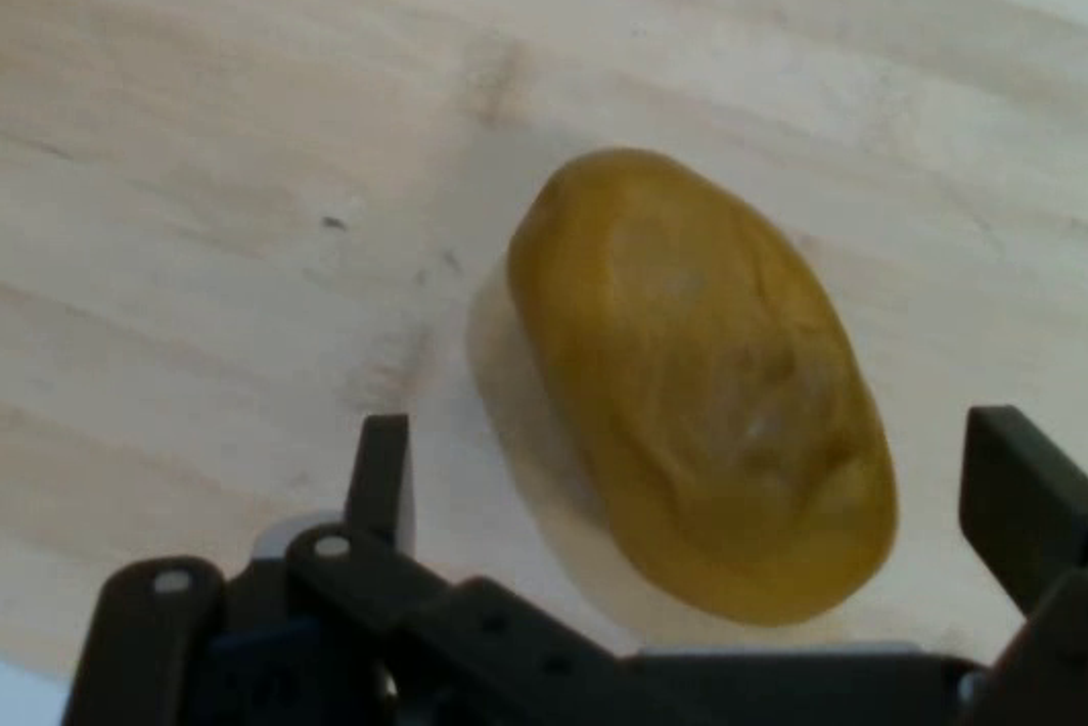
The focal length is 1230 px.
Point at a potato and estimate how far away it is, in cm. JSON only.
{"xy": [704, 379], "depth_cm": 21.3}
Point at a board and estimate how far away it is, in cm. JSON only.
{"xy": [203, 115], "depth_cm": 28.8}
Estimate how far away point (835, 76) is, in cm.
29.1
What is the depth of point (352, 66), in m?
0.292
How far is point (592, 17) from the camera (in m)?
0.296
